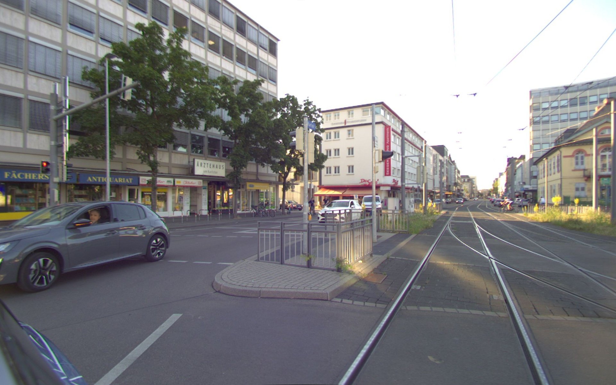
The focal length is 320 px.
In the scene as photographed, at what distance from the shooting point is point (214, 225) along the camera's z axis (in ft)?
70.8

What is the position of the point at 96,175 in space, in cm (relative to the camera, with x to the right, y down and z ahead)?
(-1233, -90, 1909)

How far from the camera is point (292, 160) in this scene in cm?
3047

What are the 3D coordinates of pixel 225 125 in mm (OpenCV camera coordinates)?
(-5191, -4291, 21461)

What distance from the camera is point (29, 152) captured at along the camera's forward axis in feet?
56.5

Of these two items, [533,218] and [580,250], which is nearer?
[580,250]

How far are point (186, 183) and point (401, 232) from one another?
674 inches

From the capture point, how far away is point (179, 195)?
26176mm

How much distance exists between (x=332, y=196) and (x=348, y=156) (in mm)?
7435

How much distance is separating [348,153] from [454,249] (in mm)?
42759

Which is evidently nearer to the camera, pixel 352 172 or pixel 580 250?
pixel 580 250

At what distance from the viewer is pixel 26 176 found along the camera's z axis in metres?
15.9

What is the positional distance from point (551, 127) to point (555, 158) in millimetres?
34614

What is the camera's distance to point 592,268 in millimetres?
7132

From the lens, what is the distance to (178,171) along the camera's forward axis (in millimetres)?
25675

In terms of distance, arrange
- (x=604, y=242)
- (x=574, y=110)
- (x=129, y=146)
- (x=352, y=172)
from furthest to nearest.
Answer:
1. (x=574, y=110)
2. (x=352, y=172)
3. (x=129, y=146)
4. (x=604, y=242)

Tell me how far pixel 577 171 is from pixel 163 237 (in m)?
54.0

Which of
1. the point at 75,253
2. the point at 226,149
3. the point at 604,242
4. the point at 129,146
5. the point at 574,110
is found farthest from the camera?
the point at 574,110

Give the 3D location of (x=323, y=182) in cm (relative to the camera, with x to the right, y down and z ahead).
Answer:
(343, -151, 5359)

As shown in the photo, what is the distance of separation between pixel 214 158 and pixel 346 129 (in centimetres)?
2429

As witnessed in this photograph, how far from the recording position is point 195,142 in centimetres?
3053

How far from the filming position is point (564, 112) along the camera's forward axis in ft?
244

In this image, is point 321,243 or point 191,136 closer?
point 321,243
